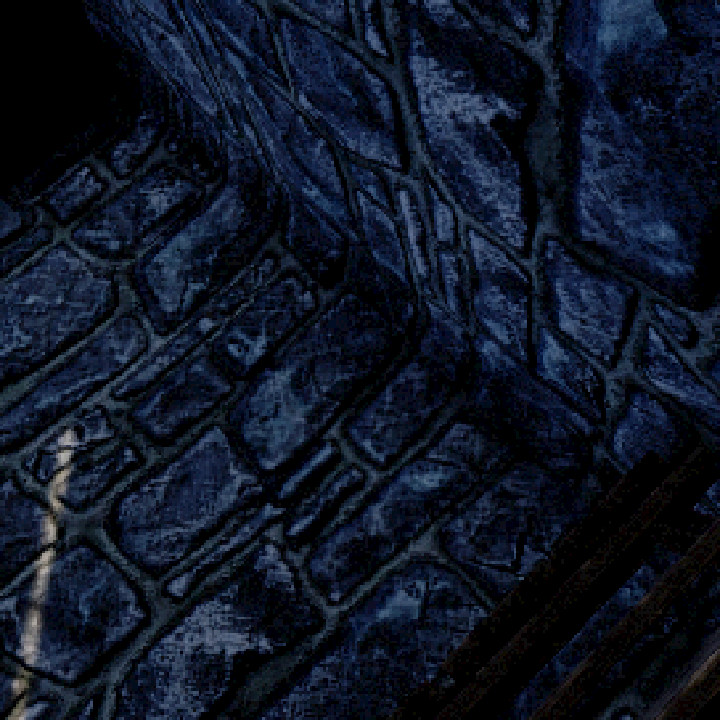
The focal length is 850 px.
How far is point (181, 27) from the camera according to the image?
4.52 metres

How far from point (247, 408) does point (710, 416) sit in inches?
121

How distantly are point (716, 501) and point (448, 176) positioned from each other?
5.61ft

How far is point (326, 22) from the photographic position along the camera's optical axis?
3.00 metres

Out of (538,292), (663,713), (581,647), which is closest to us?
(663,713)

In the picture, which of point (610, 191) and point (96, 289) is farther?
point (96, 289)

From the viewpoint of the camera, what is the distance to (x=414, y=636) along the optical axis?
4.66 meters

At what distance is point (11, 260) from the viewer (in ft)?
19.9

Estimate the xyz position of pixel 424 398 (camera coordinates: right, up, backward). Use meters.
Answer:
(0.39, -0.23, -5.12)

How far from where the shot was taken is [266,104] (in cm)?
433

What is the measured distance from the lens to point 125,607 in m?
4.99

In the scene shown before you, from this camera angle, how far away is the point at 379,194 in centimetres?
396

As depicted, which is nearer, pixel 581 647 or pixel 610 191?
pixel 610 191

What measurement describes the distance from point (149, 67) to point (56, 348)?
207 cm

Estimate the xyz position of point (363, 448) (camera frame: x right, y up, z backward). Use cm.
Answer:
(2, -53, -511)

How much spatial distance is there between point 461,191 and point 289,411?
245 centimetres

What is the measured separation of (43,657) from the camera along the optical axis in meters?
4.95

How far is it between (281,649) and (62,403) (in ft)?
7.16

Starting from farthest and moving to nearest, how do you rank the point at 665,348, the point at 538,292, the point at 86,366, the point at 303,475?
the point at 86,366 → the point at 303,475 → the point at 538,292 → the point at 665,348

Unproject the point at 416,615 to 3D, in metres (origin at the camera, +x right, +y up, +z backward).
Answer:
(0.31, -1.40, -4.70)

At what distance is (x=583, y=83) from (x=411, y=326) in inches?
120

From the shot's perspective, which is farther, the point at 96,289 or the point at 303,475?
the point at 96,289

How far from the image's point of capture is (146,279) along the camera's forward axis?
5.82 meters
